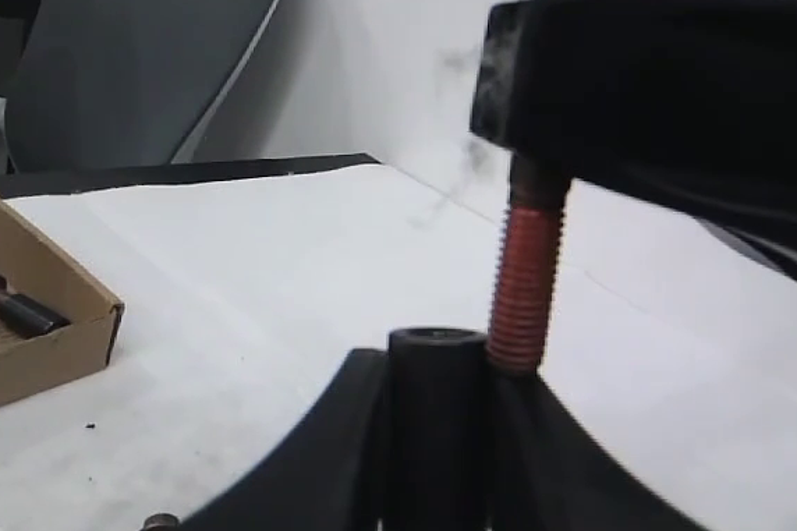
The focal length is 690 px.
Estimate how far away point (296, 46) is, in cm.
92.1
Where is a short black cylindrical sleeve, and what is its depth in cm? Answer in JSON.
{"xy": [435, 449], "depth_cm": 10.4}
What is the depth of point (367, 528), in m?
0.097
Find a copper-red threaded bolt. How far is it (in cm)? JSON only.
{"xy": [524, 291], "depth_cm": 10.0}
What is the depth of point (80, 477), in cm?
31.0
